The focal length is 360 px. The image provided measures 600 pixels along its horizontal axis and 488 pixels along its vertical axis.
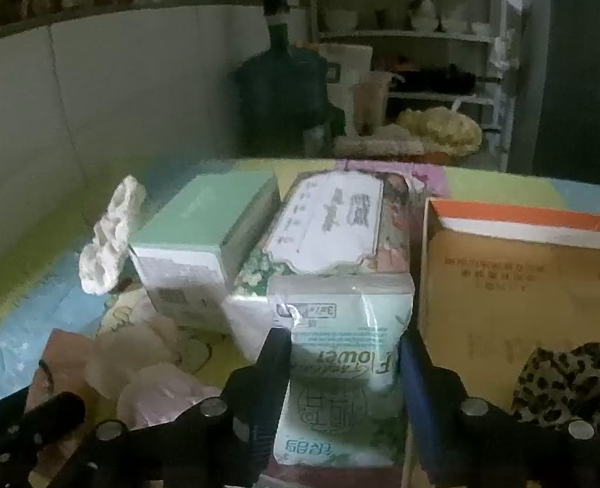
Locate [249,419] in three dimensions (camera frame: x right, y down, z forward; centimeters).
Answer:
(-1.3, 4.1, 7.6)

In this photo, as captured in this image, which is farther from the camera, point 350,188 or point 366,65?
point 366,65

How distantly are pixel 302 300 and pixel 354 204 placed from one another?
97mm

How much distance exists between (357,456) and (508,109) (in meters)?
2.14

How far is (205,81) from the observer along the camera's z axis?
31.04 inches

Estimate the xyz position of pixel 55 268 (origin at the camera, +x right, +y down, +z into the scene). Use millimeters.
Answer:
(-245, 23, 296)

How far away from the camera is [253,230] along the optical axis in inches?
7.83

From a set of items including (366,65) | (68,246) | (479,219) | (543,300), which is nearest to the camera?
(543,300)

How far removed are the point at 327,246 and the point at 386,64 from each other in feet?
6.39

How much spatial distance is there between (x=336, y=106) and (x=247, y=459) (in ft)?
4.23

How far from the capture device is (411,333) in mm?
115

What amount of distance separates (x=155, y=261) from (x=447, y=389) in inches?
6.25

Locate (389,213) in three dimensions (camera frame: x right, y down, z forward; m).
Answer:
(0.050, -0.017, 0.198)

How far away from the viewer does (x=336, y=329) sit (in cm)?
11.6

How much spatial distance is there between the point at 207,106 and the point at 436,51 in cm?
154.3

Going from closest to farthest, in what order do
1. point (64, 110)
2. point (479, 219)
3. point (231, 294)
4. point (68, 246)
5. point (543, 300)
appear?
point (231, 294)
point (543, 300)
point (479, 219)
point (68, 246)
point (64, 110)

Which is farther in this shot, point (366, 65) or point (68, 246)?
point (366, 65)

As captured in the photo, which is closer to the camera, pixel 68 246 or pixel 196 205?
pixel 196 205

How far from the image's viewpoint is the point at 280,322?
121 mm

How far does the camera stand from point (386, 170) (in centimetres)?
38.5

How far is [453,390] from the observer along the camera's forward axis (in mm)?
82

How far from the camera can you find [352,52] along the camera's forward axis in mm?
1124

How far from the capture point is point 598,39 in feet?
3.48
